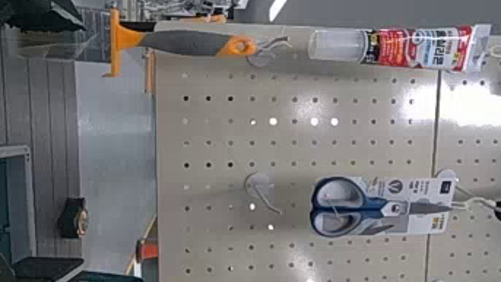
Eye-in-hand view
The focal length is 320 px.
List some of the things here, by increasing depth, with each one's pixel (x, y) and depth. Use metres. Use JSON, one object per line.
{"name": "orange and gray scraper", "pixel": [176, 41], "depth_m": 0.317}
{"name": "silicone sealant tube", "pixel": [459, 48], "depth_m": 0.354}
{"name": "blue handled scissors", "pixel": [341, 208], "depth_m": 0.358}
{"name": "metal pegboard hook", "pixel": [257, 184], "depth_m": 0.430}

